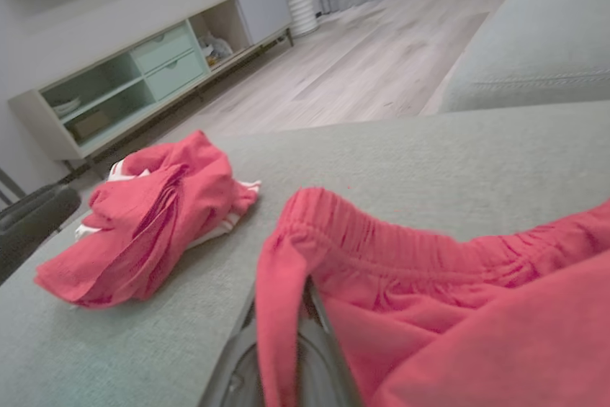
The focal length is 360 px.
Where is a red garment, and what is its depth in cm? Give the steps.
Pixel: (158, 209)
Edge pixels: (58, 296), (223, 152)
Span in pixels = sqrt((223 - 58)**2 + (296 - 152)**2) = 219 px
Physical span ~ 16.7 cm
Depth = focal length * physical span / span in pixels = 360 * 16.7 / 219 = 27.5 cm
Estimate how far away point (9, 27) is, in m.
1.688
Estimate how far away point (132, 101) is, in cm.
207.0
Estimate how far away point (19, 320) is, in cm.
31.2
